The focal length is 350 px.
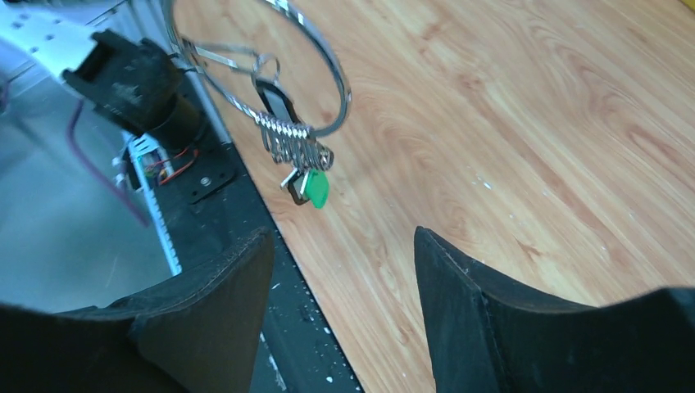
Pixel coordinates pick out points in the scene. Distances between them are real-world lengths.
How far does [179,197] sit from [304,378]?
0.256 metres

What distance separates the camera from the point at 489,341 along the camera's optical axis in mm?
68

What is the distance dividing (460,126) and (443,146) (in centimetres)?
3.0

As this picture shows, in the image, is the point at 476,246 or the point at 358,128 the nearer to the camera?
the point at 476,246

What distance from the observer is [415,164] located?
38.4 centimetres

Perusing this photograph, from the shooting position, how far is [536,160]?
0.358 m

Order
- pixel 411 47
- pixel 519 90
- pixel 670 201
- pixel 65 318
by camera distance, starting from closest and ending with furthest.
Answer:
pixel 65 318 → pixel 670 201 → pixel 519 90 → pixel 411 47

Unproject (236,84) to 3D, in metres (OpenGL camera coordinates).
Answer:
(-0.145, 0.148, -0.474)

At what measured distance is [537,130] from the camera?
0.367 metres

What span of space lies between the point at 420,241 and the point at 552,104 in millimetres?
330

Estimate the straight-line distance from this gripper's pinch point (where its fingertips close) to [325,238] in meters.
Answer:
0.233

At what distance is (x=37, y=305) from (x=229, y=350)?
1.598 feet

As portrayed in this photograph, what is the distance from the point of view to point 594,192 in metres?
0.337

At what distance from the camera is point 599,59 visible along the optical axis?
37.7cm

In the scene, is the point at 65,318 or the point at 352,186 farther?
the point at 352,186

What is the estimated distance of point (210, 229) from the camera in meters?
0.407

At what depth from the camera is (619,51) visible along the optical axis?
37.5cm

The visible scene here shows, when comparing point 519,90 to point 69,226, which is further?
point 69,226

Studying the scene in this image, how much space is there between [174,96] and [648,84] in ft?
1.646

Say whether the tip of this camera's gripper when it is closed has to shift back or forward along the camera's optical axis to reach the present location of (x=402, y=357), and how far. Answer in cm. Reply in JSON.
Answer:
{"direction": "forward", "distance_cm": 17.8}

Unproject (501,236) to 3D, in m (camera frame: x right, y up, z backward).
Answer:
(0.154, -0.041, -0.343)

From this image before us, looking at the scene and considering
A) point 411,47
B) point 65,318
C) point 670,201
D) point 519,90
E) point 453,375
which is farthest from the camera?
point 411,47

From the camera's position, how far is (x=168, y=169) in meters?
0.445

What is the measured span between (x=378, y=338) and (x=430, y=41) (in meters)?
0.348

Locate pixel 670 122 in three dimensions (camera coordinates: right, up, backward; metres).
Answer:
(0.320, 0.071, -0.342)

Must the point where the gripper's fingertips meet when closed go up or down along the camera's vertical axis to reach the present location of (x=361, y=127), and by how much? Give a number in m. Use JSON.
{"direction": "up", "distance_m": 0.097}

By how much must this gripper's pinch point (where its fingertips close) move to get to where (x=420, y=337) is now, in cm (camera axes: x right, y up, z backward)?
(7.8, -11.7, -18.0)
